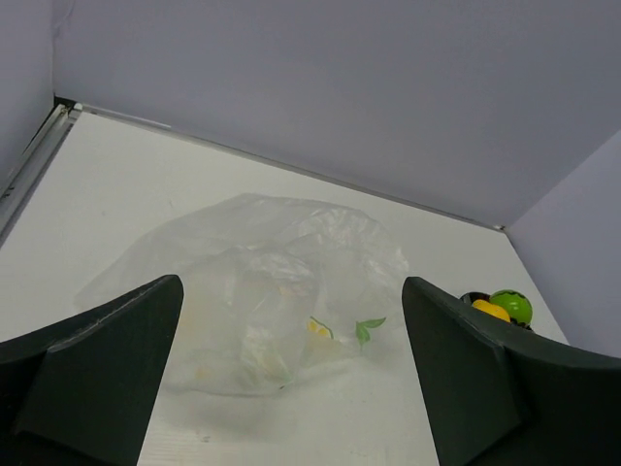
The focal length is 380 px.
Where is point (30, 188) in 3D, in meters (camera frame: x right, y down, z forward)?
(-0.430, -0.078, 0.582)

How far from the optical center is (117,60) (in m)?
0.676

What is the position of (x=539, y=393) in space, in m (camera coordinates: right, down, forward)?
(0.039, 0.026, 0.062)

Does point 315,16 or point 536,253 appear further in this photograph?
point 536,253

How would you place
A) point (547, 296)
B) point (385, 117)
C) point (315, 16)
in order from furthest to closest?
point (547, 296), point (385, 117), point (315, 16)

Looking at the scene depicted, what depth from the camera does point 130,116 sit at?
76.0 centimetres

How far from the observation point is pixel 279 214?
732 millimetres

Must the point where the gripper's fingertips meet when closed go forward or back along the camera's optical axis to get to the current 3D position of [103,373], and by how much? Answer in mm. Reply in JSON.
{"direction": "back", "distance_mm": 58}

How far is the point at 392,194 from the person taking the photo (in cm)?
97.6

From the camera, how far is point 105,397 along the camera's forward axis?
9.2 cm

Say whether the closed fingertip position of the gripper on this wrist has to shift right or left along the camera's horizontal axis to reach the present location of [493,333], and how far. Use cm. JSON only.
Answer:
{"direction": "right", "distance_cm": 4.8}

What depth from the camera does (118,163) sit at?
0.688 meters

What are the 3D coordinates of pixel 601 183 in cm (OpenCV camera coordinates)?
(70.0, -13.1, 89.1)

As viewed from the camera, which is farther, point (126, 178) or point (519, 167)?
point (519, 167)

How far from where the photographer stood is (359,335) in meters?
0.618

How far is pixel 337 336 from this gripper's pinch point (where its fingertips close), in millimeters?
487

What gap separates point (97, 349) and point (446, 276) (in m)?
0.832

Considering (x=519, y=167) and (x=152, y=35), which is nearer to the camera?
(x=152, y=35)

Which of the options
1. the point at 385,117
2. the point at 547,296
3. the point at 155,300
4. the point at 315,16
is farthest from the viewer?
the point at 547,296

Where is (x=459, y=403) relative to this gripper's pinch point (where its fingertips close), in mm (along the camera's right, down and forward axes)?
(44, 24, -55)

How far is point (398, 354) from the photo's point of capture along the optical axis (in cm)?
63.4

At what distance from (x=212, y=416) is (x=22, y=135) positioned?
552mm

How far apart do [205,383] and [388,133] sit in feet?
2.061

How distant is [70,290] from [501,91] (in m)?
0.852

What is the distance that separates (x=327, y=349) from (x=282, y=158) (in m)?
0.460

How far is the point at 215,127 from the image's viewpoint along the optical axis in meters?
0.793

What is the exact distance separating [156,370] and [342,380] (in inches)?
18.87
